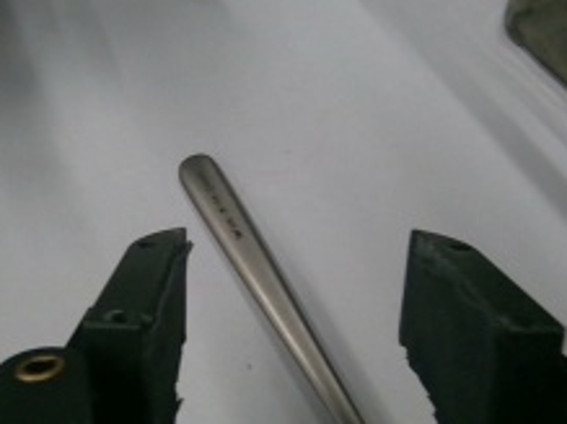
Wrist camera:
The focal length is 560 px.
Camera-to-pixel x=498, y=290 range?
Roughly 0.079 metres from the viewpoint.

From this vantage point, how far off is pixel x=335, y=68?
Looks like 0.205 metres.

depth of pixel x=493, y=169
Maybe 0.178 metres.

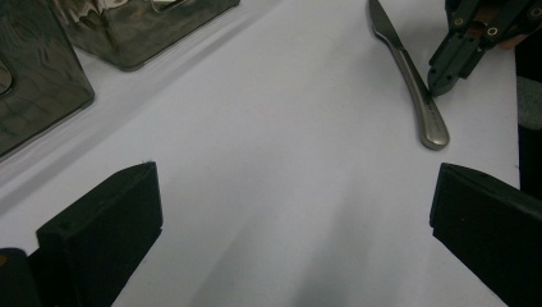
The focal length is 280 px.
Camera-to-pixel x=441, y=270 range?
Roughly 0.133 metres from the viewpoint.

From this vantage point, how far off is pixel x=352, y=279?
Looks like 0.127 metres.

depth of pixel x=522, y=23
Maybe 0.168 metres.

